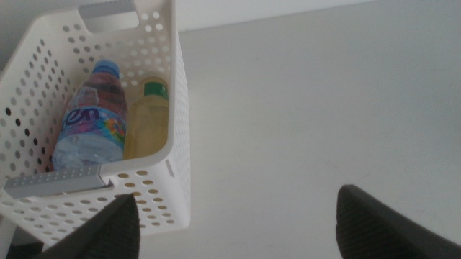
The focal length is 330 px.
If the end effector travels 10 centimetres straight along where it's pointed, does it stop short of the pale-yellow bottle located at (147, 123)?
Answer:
yep
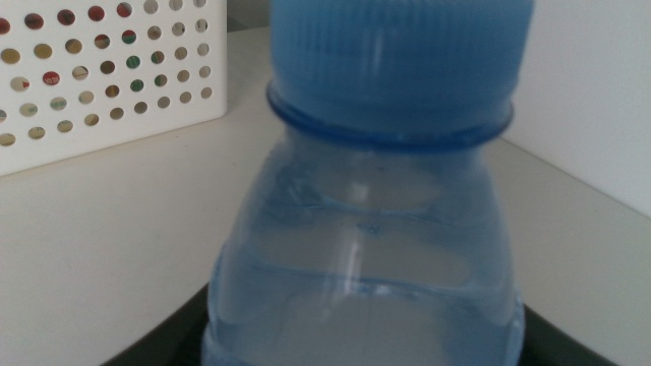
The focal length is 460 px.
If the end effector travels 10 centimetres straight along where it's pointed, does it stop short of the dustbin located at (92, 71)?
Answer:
yep
